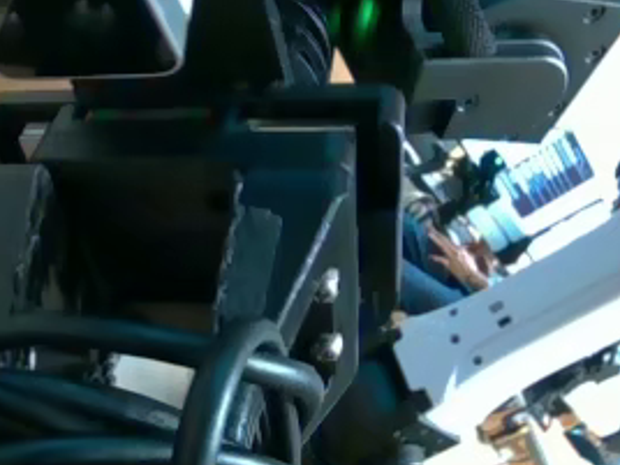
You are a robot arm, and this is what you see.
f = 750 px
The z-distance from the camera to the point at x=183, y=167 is 15.9 centimetres.
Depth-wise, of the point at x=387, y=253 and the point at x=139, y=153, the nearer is the point at x=139, y=153.
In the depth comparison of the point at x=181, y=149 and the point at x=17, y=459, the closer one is the point at x=17, y=459.
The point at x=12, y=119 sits 18.0 centimetres from the camera.
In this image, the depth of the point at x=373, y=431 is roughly 47.0 centimetres.
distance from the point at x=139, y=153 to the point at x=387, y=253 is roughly 6.7 centimetres
